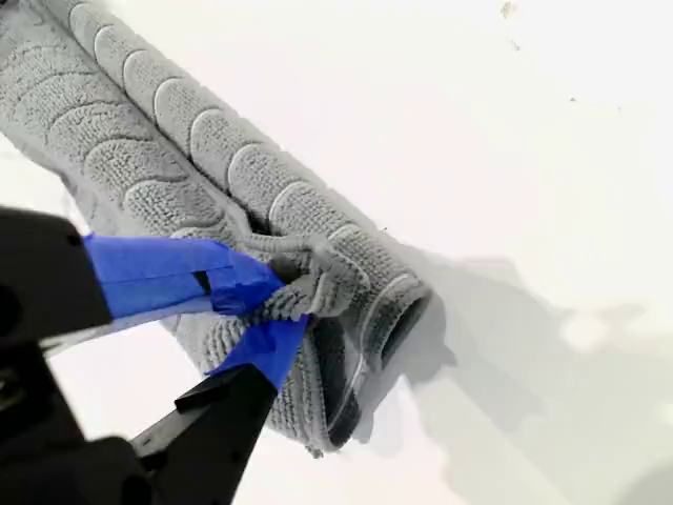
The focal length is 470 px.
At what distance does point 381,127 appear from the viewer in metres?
0.144

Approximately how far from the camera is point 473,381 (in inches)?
5.79

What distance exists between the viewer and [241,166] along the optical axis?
161 millimetres

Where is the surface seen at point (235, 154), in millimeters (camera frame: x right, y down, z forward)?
(-36, -34, 163)

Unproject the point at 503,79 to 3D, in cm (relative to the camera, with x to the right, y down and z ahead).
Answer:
(4.1, -4.4, 12.2)

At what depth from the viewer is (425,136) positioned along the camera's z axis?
137mm

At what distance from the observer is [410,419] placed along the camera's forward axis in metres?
0.163

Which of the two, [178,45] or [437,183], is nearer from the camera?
[437,183]

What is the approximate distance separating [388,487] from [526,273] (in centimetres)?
9.7

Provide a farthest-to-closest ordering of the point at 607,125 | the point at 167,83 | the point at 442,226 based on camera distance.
the point at 167,83
the point at 442,226
the point at 607,125

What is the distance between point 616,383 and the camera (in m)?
0.124

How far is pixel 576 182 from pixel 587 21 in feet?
0.121

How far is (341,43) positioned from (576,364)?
0.114m

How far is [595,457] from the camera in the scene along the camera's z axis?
0.132m

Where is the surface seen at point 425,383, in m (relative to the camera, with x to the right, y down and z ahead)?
(0.028, 0.043, 0.157)

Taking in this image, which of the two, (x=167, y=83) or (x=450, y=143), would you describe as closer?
(x=450, y=143)

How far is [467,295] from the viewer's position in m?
0.142

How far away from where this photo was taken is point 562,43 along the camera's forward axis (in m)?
0.113

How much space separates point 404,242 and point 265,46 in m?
0.082

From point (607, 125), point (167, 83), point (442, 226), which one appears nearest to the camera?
point (607, 125)

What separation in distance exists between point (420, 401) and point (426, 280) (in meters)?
0.043

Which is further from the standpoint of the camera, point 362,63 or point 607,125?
point 362,63

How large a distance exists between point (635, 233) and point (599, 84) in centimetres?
3.6
